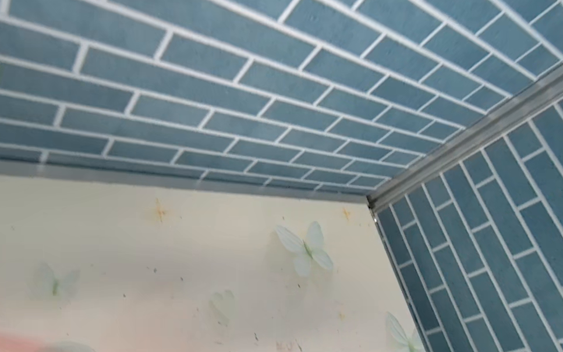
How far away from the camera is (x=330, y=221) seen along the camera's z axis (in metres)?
0.708

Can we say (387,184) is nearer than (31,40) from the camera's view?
No

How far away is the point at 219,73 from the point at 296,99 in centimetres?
11.7

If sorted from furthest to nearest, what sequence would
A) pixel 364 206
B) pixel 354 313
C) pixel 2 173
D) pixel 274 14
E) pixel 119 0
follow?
pixel 364 206, pixel 354 313, pixel 2 173, pixel 274 14, pixel 119 0

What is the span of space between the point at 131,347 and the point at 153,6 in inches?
12.29

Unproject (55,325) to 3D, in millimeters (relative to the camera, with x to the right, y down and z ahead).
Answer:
(-220, 135, 362)

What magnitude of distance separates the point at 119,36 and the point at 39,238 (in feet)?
0.699

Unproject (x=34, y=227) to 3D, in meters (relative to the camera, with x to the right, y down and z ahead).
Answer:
(-0.260, 0.051, 0.390)

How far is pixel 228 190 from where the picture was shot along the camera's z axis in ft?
1.959

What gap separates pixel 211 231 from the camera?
1.743 feet

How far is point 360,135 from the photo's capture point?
62.9 cm

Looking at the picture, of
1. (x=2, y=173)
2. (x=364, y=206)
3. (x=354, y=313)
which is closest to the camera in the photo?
(x=2, y=173)

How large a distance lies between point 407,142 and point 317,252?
9.49 inches

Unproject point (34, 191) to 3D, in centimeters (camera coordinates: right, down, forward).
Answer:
(-27.2, 1.6, 40.7)

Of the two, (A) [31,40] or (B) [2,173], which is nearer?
(A) [31,40]

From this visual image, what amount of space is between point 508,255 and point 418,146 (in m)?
0.222

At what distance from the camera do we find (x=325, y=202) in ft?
2.384

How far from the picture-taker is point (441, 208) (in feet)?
2.548

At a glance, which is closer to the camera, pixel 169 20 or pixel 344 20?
pixel 169 20

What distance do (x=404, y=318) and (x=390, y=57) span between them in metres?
0.438

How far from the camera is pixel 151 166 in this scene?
523 mm

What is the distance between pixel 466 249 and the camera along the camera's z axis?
2.423 feet

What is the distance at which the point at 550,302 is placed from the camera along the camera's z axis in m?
0.639
